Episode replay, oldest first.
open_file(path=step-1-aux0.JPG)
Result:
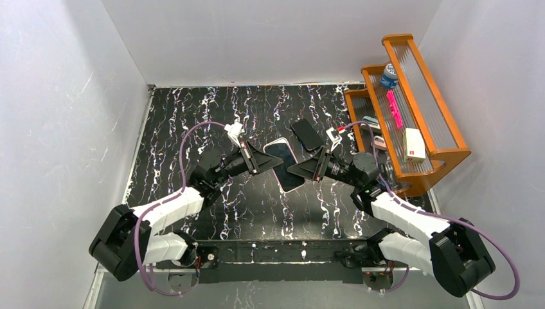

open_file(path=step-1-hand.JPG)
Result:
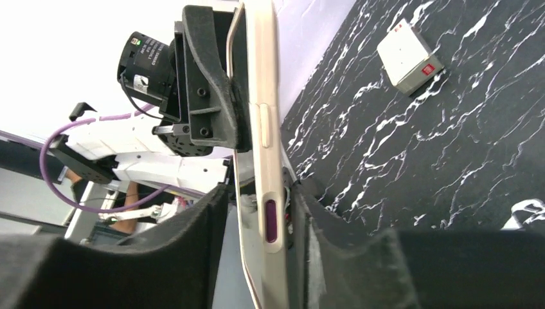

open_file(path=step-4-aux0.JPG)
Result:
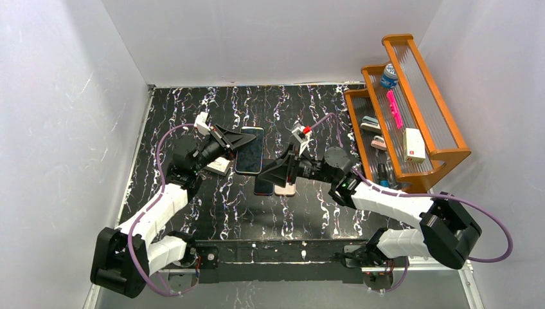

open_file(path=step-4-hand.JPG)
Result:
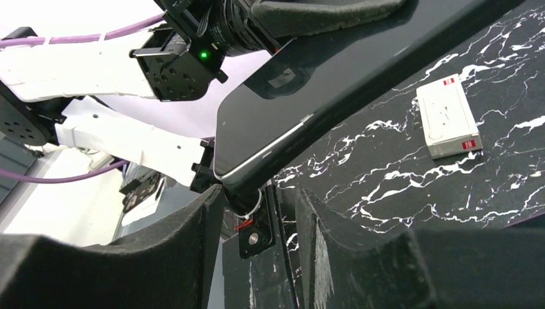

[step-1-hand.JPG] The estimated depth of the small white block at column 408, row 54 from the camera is thirty-seven centimetres.
